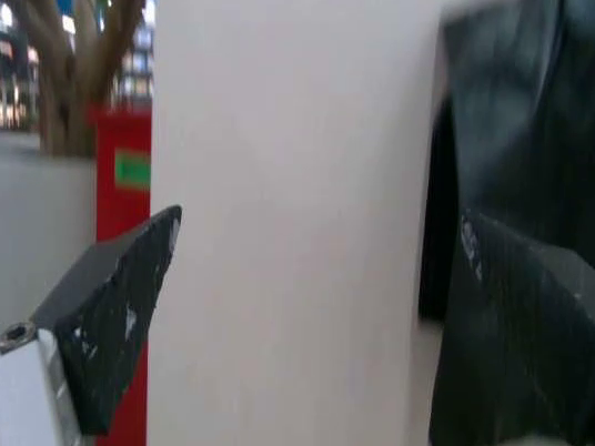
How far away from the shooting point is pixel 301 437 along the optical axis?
55.8 centimetres

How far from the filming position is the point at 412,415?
1.787 feet

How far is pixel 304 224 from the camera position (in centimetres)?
51.8

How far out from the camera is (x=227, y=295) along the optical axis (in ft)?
1.762

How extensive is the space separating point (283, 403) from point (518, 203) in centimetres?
38.9

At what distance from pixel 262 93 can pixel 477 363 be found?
37.7 centimetres

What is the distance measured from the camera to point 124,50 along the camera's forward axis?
33.47 inches

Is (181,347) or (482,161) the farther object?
(181,347)

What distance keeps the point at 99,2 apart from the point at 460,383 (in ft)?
3.299

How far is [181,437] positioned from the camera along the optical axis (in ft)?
1.864

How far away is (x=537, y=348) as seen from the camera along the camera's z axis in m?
0.090

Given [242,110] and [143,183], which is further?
[143,183]

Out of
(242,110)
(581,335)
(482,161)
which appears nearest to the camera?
(581,335)

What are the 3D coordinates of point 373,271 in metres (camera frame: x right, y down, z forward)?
(0.110, 0.052, 0.521)

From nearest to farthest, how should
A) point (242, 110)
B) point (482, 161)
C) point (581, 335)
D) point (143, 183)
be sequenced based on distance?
point (581, 335) → point (482, 161) → point (242, 110) → point (143, 183)

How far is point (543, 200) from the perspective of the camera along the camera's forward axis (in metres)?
0.458

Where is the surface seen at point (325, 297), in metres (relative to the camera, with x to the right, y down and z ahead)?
(0.042, 0.082, 0.530)

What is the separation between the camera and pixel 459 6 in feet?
1.540

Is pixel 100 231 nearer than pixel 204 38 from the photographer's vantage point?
No

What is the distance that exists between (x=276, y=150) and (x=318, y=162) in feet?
0.194

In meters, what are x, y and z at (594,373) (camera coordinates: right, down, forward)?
(0.061, 0.023, 0.075)

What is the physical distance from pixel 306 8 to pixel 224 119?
0.159m

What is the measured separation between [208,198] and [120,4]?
1.742 ft
